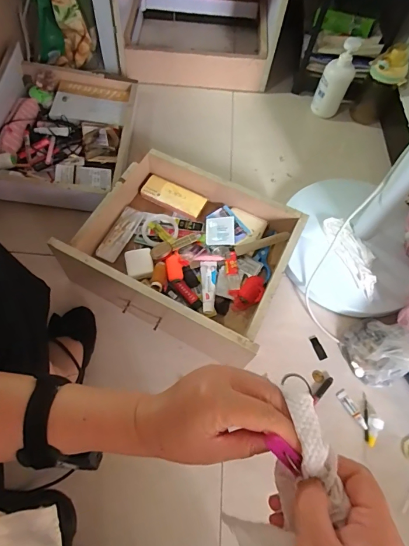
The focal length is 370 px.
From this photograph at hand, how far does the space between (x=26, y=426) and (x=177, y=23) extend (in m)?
1.290

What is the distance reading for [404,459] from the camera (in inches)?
26.57

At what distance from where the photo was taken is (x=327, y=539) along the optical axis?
237mm

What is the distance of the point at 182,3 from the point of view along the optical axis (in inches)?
43.22

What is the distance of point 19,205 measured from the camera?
811 mm

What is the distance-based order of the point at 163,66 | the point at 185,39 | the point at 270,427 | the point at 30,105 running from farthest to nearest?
the point at 185,39, the point at 163,66, the point at 30,105, the point at 270,427

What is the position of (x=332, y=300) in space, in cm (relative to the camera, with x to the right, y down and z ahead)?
(25.1, 5.1, 75.3)

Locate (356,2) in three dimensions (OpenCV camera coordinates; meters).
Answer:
(0.366, -0.657, 0.880)

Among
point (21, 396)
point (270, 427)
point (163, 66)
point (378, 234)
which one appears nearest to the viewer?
point (270, 427)

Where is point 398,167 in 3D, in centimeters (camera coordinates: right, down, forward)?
(31.6, -17.6, 61.7)

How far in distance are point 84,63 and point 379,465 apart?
3.819ft

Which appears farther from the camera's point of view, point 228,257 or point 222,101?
point 222,101

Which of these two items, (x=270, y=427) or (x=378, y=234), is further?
(x=378, y=234)

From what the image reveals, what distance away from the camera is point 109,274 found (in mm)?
603

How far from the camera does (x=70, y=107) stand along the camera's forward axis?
88.8 centimetres

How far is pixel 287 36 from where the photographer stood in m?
1.199

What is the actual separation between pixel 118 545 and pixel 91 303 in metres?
0.406

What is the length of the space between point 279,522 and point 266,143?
874 millimetres

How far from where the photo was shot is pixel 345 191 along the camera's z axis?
830 mm

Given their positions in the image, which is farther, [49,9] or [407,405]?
[49,9]

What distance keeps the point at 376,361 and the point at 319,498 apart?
51.2 cm

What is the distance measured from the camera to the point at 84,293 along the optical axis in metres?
0.750

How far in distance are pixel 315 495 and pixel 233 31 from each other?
1313 mm
